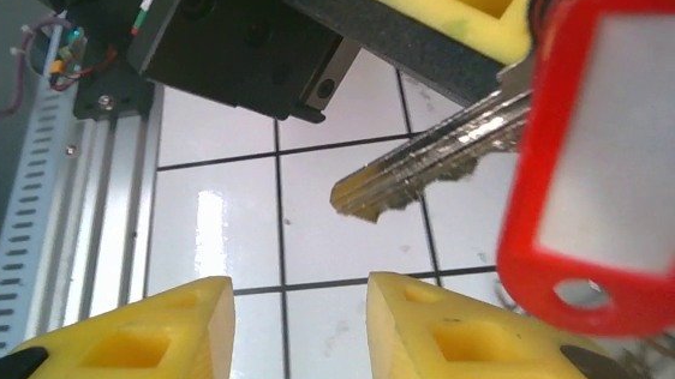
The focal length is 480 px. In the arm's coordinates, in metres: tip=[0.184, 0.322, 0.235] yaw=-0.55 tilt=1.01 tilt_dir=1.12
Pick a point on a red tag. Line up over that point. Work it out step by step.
Red tag: pixel (597, 193)
Spot straight below the gripper: (362, 370)
Error right in the picture ≈ 0.040 m
Error up in the picture ≈ 0.001 m
Picture right, in the arm's axes = (cos(yaw), sin(yaw)) = (cos(-0.55), sin(-0.55)) = (0.853, -0.523)
Picture up, in the arm's axes = (-sin(yaw), cos(yaw)) = (0.523, 0.853)
Move = error right × picture right + error up × picture up = 0.040 × (0.853, -0.523) + 0.001 × (0.523, 0.853) = (0.035, -0.020) m
Target = tip + move = (0.184, 0.322) + (0.035, -0.020) = (0.219, 0.302) m
Length of the move = √(0.035² + (-0.020)²) = 0.040 m
Already lined up (within 0.02 m)? 0.040 ≥ 0.02, so no
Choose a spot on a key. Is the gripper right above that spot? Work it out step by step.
Key: pixel (435, 154)
Spot straight below the gripper: (362, 370)
Error right in the picture ≈ 0.024 m
Error up in the picture ≈ 0.010 m
Picture right, in the arm's axes = (cos(yaw), sin(yaw)) = (cos(-0.55), sin(-0.55)) = (0.853, -0.523)
Picture up, in the arm's axes = (-sin(yaw), cos(yaw)) = (0.523, 0.853)
Move = error right × picture right + error up × picture up = 0.024 × (0.853, -0.523) + 0.010 × (0.523, 0.853) = (0.026, -0.004) m
Target = tip + move = (0.184, 0.322) + (0.026, -0.004) = (0.210, 0.318) m
Length of the move = √(0.026² + (-0.004)²) = 0.026 m
Lined up (within 0.02 m)? 0.026 ≥ 0.02, so no
